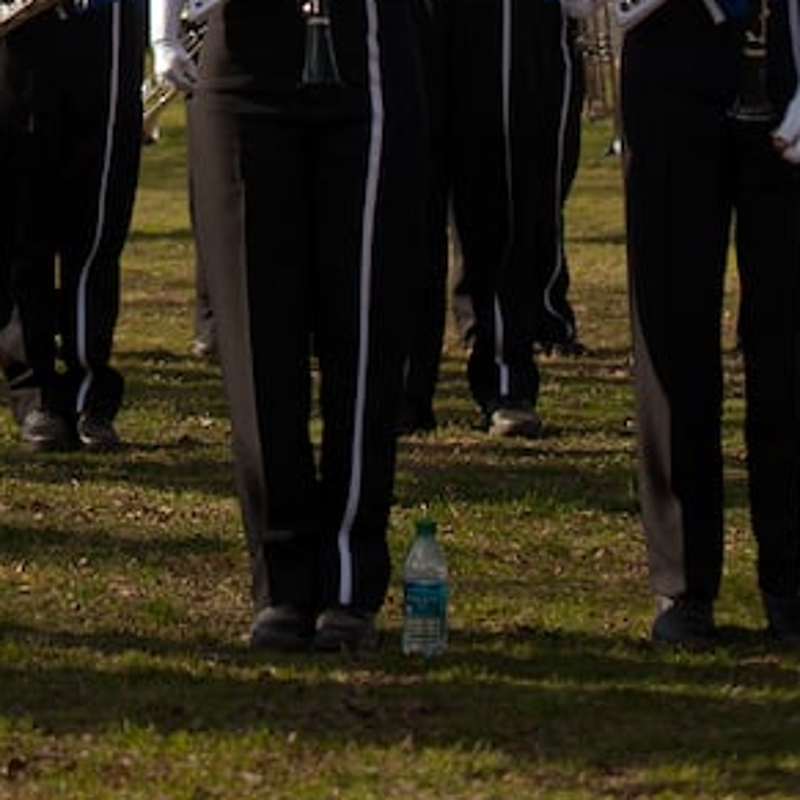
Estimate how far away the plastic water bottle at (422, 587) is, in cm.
1416.4
